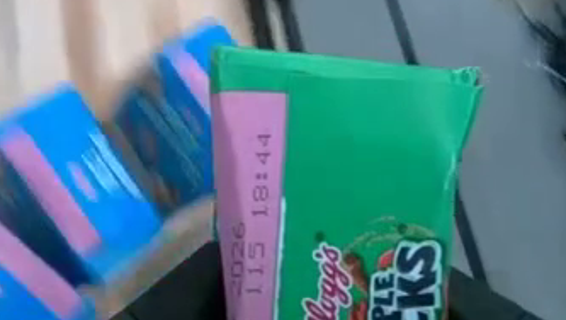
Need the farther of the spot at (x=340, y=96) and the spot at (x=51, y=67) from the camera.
the spot at (x=51, y=67)

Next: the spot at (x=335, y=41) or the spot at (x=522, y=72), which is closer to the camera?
the spot at (x=335, y=41)

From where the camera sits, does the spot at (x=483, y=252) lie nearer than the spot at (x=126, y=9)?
no

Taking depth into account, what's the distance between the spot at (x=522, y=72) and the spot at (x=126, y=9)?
2.44 meters

